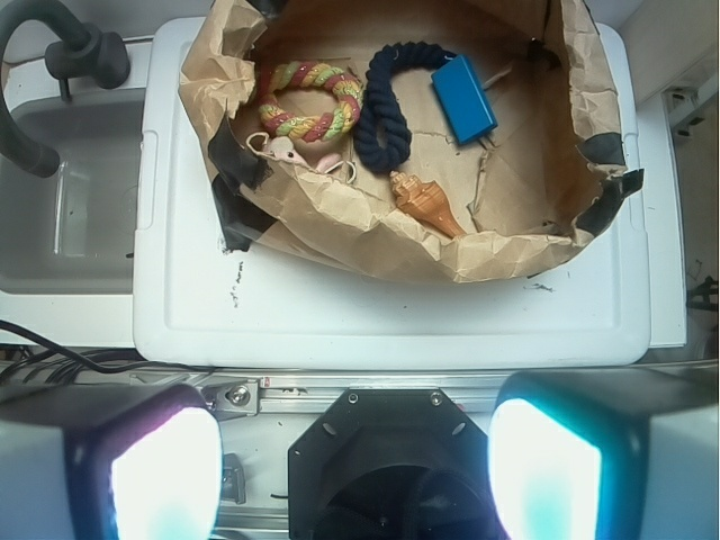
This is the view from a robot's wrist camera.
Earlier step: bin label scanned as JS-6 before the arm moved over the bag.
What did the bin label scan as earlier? The bin label scanned as JS-6.
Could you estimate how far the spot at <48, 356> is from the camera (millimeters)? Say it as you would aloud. Three hundred one millimetres.
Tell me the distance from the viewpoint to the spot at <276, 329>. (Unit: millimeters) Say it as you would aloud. Two hundred eighty-three millimetres.
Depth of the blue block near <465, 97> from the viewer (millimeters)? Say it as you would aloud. Two hundred eighty millimetres.
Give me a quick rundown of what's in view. An open brown paper bag with black tape on its edges sits on a white plastic lid or tray, holding a few small items including a braided ring, a dark rope, a blue block and an orange-brown shell. A grey sink and faucet are on the left. Two brightly lit gripper fingers show at the bottom.
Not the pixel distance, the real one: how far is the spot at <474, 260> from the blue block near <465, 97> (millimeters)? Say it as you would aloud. One hundred sixty-three millimetres.
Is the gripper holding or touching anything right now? No, the gripper fingers are apart with nothing between them.
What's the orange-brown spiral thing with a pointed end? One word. Shell
